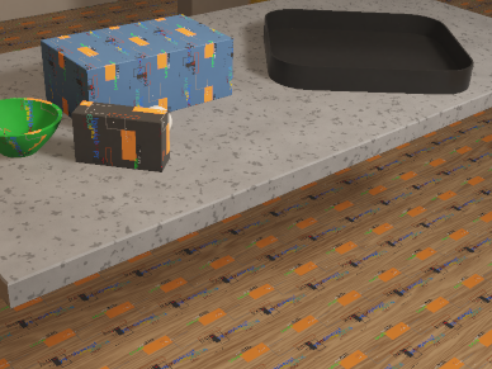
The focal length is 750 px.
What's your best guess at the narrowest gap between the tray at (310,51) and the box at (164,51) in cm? 8.6
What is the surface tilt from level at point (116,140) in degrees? 90
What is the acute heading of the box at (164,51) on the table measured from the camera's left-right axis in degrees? 39
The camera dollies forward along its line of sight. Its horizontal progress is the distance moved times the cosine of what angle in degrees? 30
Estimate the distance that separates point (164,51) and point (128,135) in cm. 17.1
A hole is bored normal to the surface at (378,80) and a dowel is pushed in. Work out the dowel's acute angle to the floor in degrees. 0
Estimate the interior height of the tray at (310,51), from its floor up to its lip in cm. 3.5
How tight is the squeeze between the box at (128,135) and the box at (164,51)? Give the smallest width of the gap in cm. 4.2
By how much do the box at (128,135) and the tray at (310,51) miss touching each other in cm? 28.4
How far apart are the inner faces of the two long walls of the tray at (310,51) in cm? 27.6
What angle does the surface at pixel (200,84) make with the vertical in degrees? 0
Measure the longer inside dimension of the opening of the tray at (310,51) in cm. 31.2
